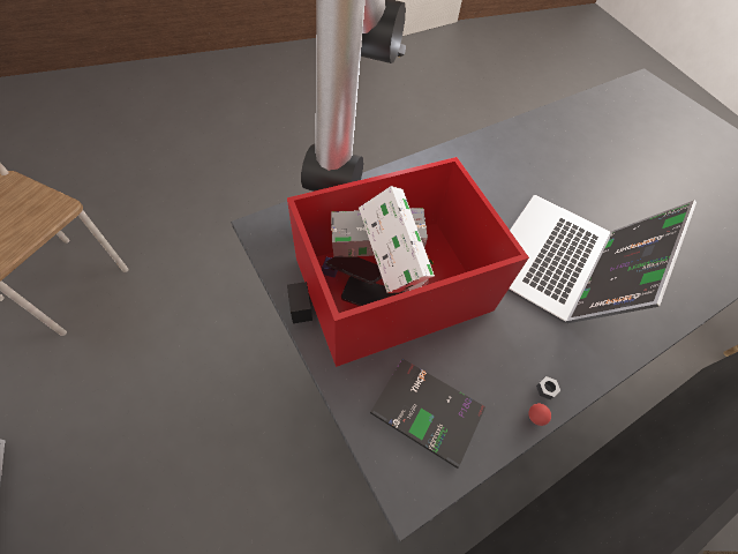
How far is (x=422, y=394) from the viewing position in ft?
2.814

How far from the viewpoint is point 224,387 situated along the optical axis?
1.750 meters

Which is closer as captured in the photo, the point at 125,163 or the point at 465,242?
the point at 465,242

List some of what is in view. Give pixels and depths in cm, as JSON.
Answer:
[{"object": "box", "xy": [396, 240], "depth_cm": 78.3}, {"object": "book", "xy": [429, 412], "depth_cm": 83.8}, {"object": "laptop", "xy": [595, 261], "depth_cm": 107.2}]

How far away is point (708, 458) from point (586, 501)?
375 mm

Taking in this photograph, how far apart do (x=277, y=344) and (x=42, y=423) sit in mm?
948

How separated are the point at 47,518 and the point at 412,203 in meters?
1.680

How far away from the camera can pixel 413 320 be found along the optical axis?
84.1cm

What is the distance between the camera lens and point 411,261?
76.2cm

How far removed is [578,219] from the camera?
1148mm

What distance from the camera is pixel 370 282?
887 millimetres

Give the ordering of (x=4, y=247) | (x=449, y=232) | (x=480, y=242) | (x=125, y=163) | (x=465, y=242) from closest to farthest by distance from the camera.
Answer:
(x=480, y=242)
(x=465, y=242)
(x=449, y=232)
(x=4, y=247)
(x=125, y=163)

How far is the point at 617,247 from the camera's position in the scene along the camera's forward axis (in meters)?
1.042

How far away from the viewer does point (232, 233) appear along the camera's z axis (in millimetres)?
2190

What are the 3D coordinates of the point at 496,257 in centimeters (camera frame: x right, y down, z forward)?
(27.5, -4.1, 89.3)

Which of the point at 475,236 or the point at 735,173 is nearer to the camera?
the point at 475,236

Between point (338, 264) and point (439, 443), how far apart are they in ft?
1.424

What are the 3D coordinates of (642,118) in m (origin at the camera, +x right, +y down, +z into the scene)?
(0.955, -0.553, 1.442)
